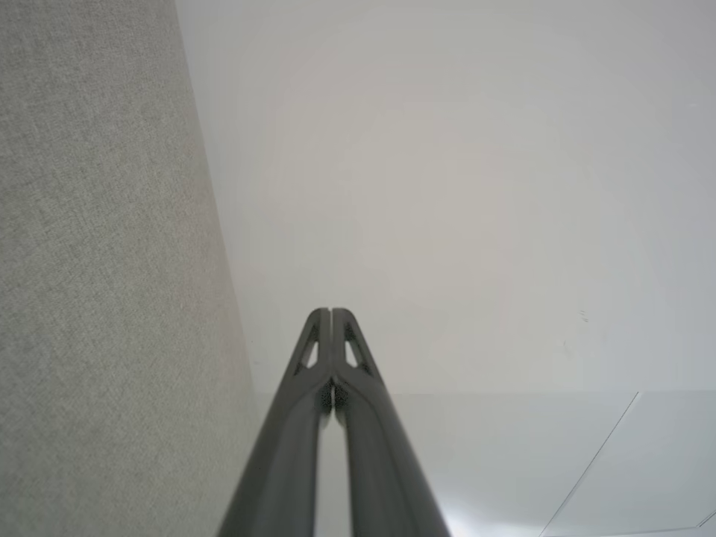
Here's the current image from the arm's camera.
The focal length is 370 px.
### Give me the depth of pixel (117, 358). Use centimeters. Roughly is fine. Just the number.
21

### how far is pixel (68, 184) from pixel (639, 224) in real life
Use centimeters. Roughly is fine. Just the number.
69

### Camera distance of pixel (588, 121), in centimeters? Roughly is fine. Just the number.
49

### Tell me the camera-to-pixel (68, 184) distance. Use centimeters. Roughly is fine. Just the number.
17

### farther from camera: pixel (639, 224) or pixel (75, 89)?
pixel (639, 224)

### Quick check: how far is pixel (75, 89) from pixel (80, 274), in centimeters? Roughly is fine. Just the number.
10

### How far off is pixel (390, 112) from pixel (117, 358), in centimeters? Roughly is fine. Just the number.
44

